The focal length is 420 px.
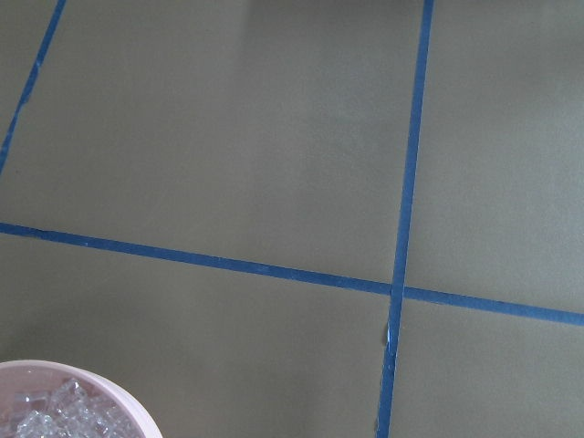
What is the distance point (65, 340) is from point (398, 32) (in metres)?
0.44

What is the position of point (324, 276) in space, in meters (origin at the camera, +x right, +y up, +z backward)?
(0.028, -0.052, -0.375)

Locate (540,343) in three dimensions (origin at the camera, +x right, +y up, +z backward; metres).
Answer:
(0.207, -0.105, -0.351)

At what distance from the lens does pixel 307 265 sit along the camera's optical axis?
37.8 cm

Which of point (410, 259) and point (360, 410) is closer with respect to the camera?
point (360, 410)

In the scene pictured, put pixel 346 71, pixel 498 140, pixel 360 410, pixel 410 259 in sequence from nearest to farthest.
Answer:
pixel 360 410
pixel 410 259
pixel 498 140
pixel 346 71

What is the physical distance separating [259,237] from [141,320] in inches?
4.99

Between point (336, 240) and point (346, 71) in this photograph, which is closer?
point (336, 240)

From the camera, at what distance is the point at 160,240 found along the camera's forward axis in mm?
391

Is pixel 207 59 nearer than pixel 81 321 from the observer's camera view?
No

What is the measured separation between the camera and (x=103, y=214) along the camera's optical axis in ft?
1.31

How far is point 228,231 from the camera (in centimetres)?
39.0

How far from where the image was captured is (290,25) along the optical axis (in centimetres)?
44.5

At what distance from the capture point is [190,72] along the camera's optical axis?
1.431ft

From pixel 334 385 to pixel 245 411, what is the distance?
3.01 inches

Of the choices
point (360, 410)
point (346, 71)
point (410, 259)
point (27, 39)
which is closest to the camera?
point (360, 410)

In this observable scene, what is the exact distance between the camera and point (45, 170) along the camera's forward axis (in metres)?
0.42

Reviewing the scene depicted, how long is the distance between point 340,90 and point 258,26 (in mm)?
115

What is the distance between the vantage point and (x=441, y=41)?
430mm

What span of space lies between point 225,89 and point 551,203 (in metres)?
0.33

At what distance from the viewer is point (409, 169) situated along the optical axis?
0.40m

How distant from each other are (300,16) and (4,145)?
33.2cm

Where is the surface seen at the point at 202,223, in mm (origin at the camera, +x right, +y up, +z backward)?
(-85, -5, -394)
